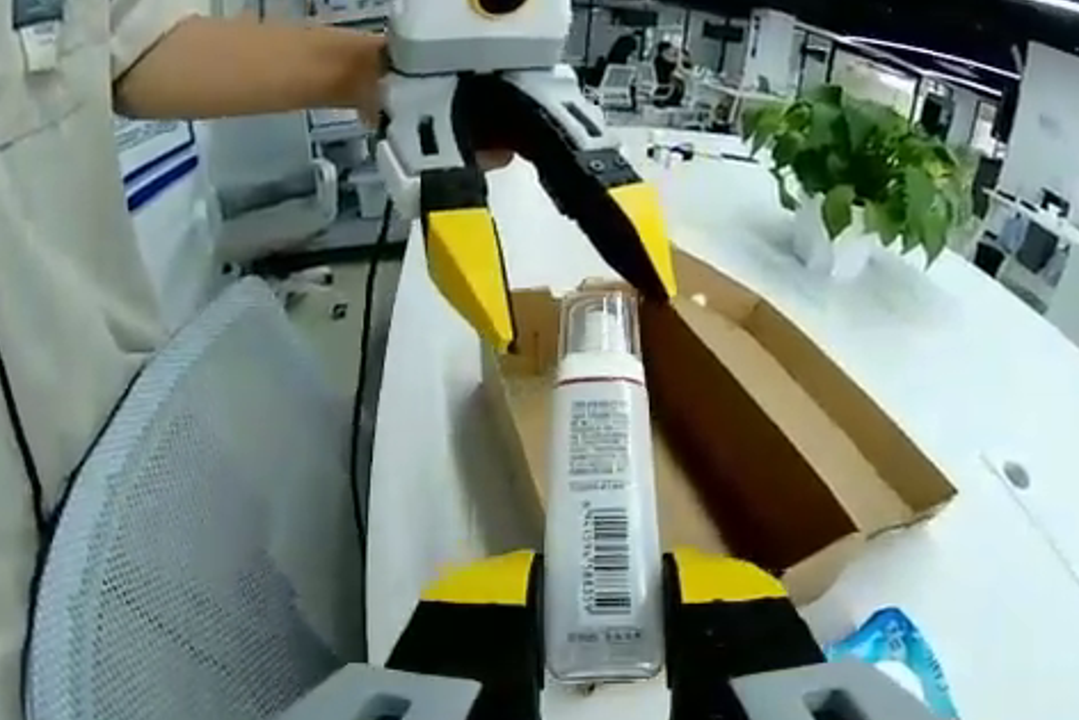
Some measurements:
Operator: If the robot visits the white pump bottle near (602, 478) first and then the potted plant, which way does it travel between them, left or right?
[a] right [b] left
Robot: [a] right
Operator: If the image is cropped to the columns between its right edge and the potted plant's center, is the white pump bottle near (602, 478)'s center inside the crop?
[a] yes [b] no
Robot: [b] no
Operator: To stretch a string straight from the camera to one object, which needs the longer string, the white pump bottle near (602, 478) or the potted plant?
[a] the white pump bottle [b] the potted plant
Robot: [b] the potted plant
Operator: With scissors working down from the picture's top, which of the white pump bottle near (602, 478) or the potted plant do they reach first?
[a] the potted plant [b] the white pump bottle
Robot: [a] the potted plant
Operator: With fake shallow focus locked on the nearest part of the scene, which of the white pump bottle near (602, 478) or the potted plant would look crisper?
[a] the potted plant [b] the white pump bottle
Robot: [b] the white pump bottle
